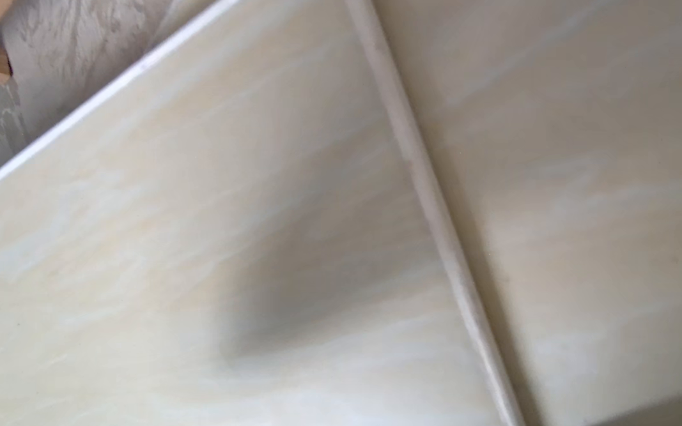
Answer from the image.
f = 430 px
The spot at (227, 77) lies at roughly 0.113 meters from the camera.
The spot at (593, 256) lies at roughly 0.082 meters from the camera.
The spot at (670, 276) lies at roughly 0.075 meters from the camera.
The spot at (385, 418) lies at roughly 0.109 meters from the camera.
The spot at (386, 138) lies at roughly 0.096 meters from the camera.
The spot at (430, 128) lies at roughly 0.096 meters from the camera.
